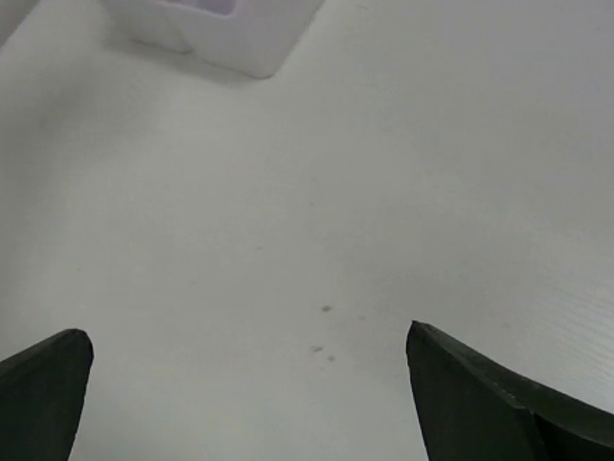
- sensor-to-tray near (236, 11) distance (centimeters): 40
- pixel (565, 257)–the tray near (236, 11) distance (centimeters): 27
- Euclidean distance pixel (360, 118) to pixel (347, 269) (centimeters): 12
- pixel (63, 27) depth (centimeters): 60
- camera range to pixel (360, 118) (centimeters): 41
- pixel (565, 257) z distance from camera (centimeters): 32
